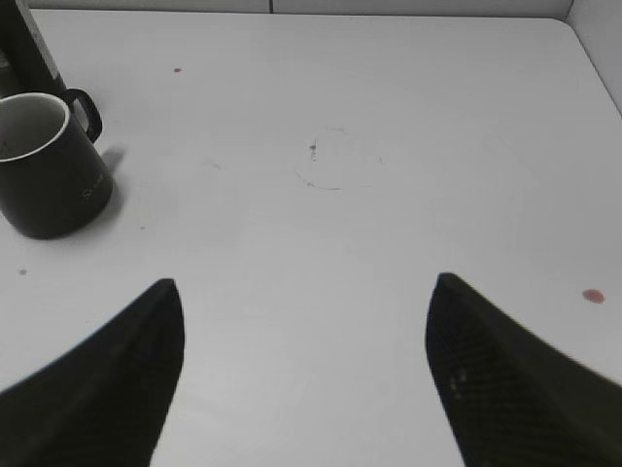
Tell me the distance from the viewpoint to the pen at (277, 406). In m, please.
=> pen not found
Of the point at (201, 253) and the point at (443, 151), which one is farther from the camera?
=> the point at (443, 151)
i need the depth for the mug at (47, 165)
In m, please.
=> approximately 0.349 meters
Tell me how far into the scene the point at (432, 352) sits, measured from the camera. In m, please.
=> approximately 0.118 meters
